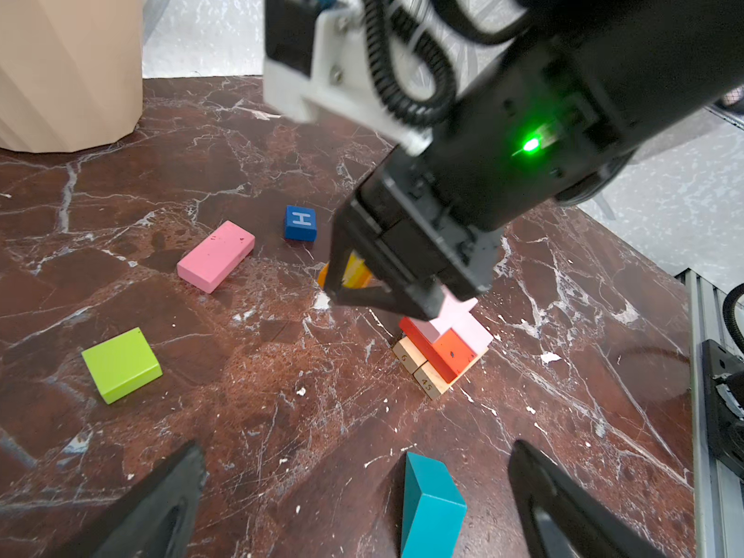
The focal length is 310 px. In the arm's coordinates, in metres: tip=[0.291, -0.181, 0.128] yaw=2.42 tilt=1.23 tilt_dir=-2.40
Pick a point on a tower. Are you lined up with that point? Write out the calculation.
Tower: at (441, 347)
Going straight down, the gripper lands at: (295, 520)
Gap right in the picture ≈ 0.098 m
Gap up in the picture ≈ 0.104 m
Picture right, in the arm's axes = (cos(yaw), sin(yaw)) = (cos(2.42), sin(2.42)) = (-0.751, 0.661)
Picture up, in the arm's axes = (-sin(yaw), cos(yaw)) = (-0.661, -0.751)
Move = gap right × picture right + gap up × picture up = 0.098 × (-0.751, 0.661) + 0.104 × (-0.661, -0.751) = (-0.142, -0.013) m
Goal = tip + move = (0.291, -0.181) + (-0.142, -0.013) = (0.149, -0.194) m
Distance to move = √((-0.142)² + (-0.013)²) = 0.143 m
Lined up (within 0.02 m)? 0.143 ≥ 0.02, so no
